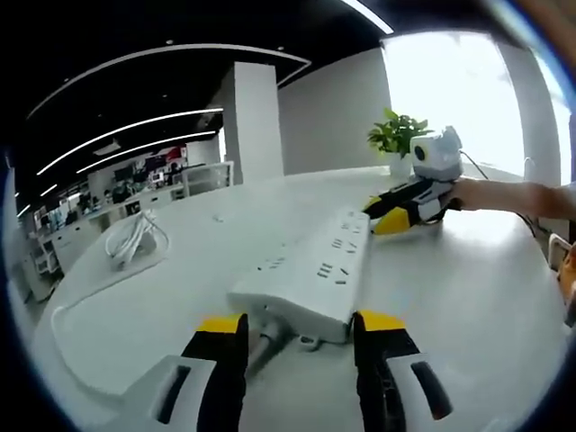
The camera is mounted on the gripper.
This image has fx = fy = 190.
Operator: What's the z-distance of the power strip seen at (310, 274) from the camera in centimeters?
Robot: 13
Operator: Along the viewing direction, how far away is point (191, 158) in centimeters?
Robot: 459
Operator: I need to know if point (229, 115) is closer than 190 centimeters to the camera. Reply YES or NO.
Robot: NO
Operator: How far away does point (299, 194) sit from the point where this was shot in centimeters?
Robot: 56
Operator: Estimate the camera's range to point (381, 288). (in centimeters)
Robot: 15
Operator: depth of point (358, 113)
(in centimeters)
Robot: 223
